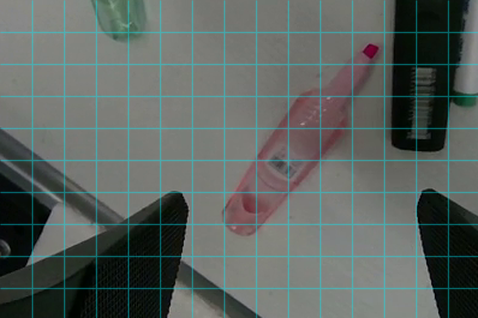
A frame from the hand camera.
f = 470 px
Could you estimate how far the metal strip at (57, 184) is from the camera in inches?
10.6 inches.

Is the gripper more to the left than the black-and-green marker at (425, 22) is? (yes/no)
Yes

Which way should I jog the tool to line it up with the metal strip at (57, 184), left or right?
Confirmed: left.

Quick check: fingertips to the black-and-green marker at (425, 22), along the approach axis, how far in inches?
About 3.0 inches along the axis.

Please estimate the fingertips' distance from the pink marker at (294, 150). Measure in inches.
Around 3.1 inches, I'd say.

